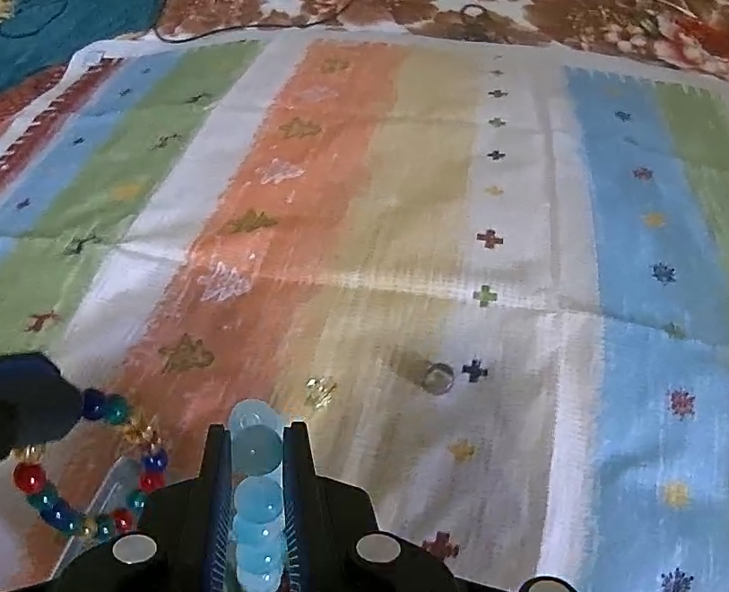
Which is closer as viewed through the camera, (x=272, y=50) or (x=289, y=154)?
(x=289, y=154)

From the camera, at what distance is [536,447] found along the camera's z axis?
30.1 centimetres

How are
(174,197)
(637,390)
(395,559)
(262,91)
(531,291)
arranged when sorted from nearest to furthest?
1. (395,559)
2. (637,390)
3. (531,291)
4. (174,197)
5. (262,91)

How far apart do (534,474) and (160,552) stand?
260mm

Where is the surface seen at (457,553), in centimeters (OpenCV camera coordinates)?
(5.3, 13.3, 26.4)

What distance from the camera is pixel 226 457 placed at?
10.7 centimetres

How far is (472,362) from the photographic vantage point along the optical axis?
1.123ft

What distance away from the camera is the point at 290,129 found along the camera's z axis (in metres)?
0.531

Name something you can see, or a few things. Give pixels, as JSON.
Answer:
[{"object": "multicoloured bracelet", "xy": [86, 499]}]

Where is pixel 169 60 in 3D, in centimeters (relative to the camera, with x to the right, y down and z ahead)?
(-26.2, -33.6, 69.2)

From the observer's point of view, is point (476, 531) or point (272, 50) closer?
point (476, 531)

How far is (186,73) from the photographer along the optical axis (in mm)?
649

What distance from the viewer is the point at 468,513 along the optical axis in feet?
0.912

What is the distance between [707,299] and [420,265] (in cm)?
22.9

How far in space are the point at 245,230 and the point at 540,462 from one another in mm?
286

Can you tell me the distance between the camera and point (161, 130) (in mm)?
553

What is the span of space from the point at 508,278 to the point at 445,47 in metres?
0.394

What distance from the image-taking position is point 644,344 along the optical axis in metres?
0.340
